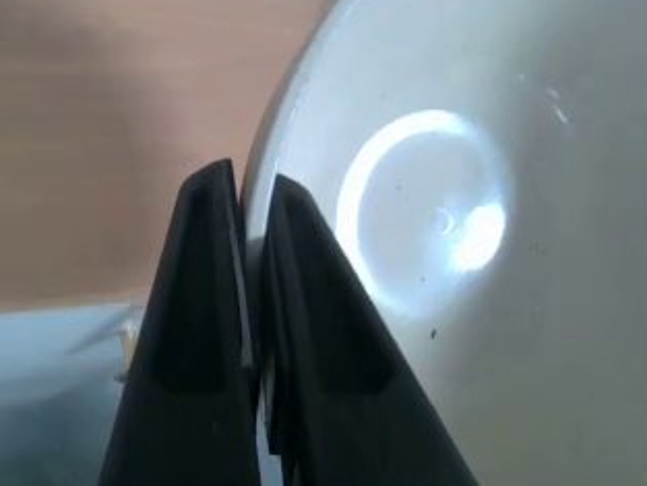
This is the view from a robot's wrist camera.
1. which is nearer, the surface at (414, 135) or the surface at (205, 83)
the surface at (414, 135)
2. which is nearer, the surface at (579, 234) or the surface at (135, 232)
the surface at (579, 234)
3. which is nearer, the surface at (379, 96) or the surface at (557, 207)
the surface at (379, 96)
